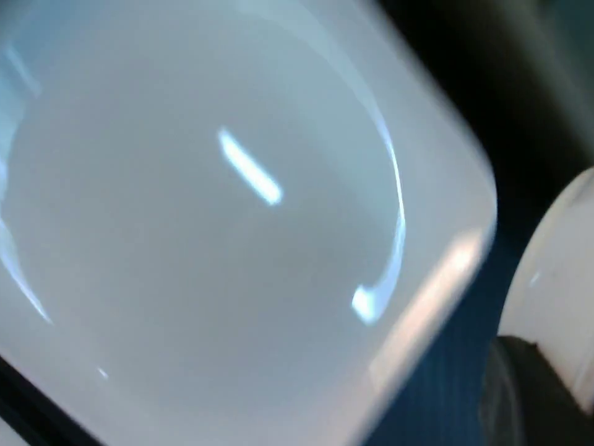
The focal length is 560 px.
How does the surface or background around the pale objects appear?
The surroundings appear dark, with a deep blue area visible towards the lower right.
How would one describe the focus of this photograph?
Soft and noticeably blurred.
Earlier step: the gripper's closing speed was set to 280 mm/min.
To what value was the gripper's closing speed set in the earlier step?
The gripper's closing speed was set to 280 mm/min.
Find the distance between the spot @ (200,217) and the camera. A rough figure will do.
~315 millimetres
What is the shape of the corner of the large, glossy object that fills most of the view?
The corner of the large, glossy object is rounded.
